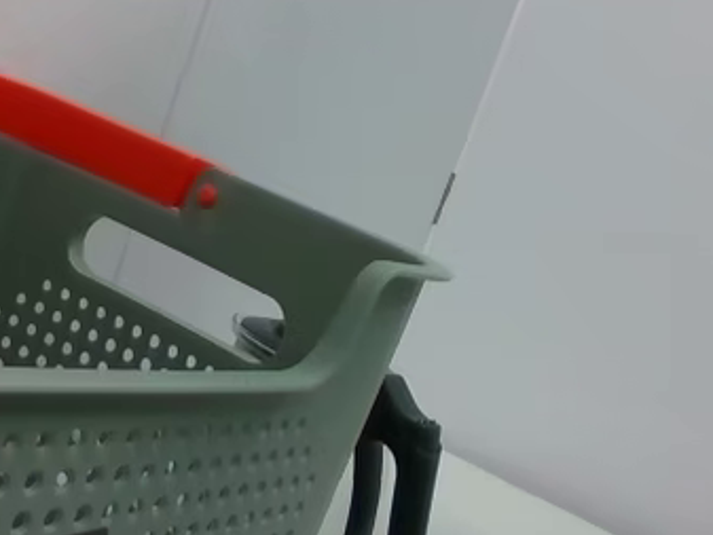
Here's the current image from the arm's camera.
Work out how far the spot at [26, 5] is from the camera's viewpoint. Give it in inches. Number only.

22.8

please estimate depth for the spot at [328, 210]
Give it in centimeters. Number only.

88.1

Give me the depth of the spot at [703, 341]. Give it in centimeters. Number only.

96.0

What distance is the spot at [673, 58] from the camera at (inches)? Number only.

38.5

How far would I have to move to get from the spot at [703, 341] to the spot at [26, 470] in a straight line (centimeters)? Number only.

75.0

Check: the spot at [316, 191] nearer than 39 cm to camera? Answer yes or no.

no

